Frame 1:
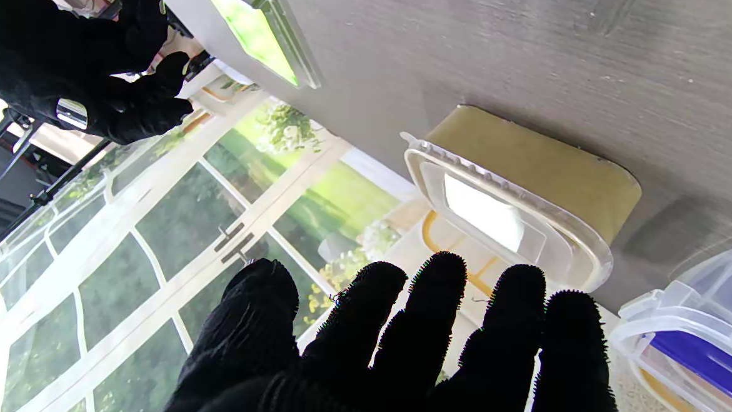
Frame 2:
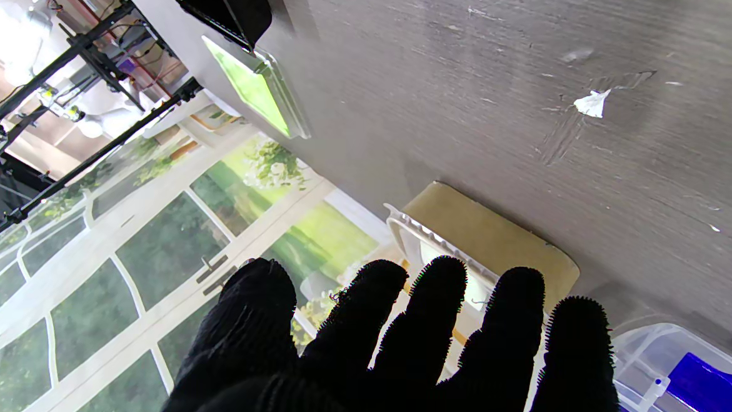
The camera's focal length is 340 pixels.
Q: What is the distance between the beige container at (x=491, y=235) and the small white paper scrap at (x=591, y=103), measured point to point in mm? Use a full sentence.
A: In the real scene, the beige container at (x=491, y=235) and the small white paper scrap at (x=591, y=103) are separated by 143 millimetres, point to point.
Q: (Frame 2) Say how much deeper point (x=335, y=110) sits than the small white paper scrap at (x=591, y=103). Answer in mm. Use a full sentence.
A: The range offset of point (x=335, y=110) beyond the small white paper scrap at (x=591, y=103) is 230 millimetres.
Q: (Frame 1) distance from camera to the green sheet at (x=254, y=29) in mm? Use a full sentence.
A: The camera's distance to the green sheet at (x=254, y=29) comes out to 441 millimetres.
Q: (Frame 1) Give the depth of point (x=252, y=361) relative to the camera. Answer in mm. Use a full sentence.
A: Relative to the camera, point (x=252, y=361) sits at a depth of 74 millimetres.
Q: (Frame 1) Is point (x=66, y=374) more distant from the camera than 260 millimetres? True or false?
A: true
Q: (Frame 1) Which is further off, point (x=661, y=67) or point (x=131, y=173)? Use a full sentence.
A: Of point (x=661, y=67) and point (x=131, y=173), the more remote from the camera is point (x=131, y=173).
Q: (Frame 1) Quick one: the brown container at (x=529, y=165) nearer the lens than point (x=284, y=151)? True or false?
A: true
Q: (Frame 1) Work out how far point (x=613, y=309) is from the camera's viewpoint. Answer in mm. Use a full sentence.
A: Relative to the camera, point (x=613, y=309) sits at a depth of 370 millimetres.
